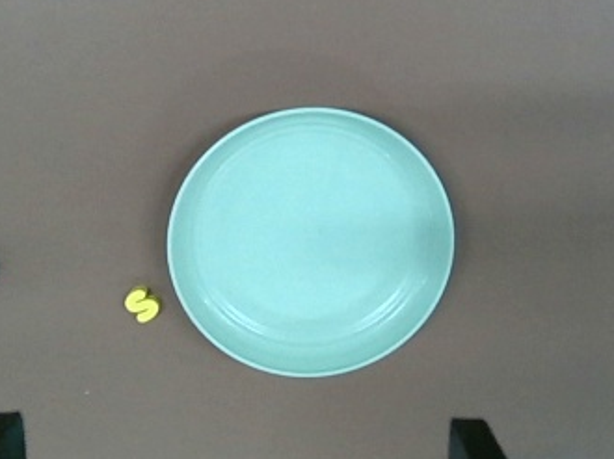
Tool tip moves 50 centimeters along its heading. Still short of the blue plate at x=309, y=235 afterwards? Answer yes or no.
no

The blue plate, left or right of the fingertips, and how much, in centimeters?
right 3 centimeters

